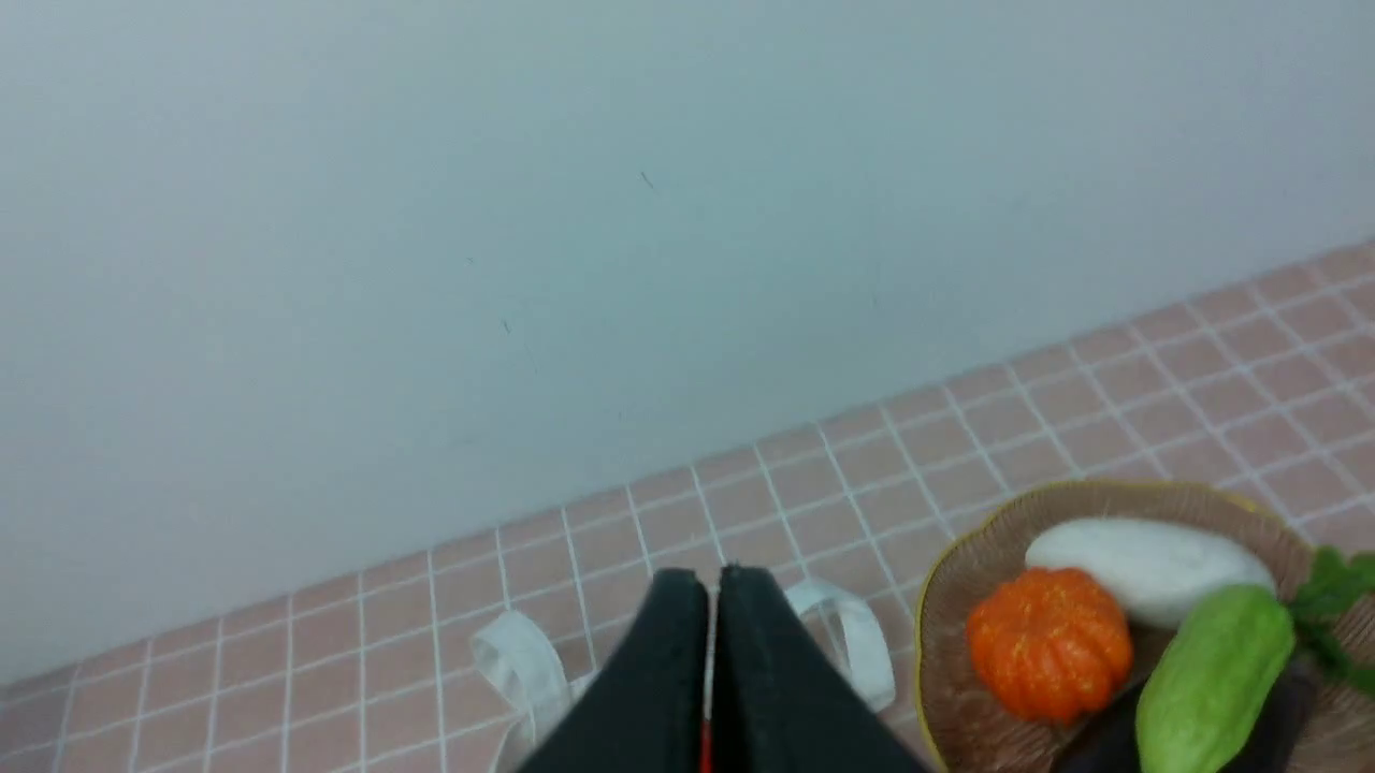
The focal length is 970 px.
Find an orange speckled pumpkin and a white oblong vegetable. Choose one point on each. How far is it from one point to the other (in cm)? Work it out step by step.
Orange speckled pumpkin: at (1047, 626), depth ≈ 48.7 cm
White oblong vegetable: at (1157, 562), depth ≈ 52.4 cm
Offset across the image ≈ 7.7 cm
Depth offset = 52.4 - 48.7 = 3.7 cm
Distance = √(offset across the image² + depth offset²) = √(7.7² + 3.7²) = 8.5 cm
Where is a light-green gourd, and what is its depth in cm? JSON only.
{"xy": [1225, 658], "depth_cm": 45.5}
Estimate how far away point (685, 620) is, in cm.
9.9
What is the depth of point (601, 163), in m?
0.479
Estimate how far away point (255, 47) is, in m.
0.399
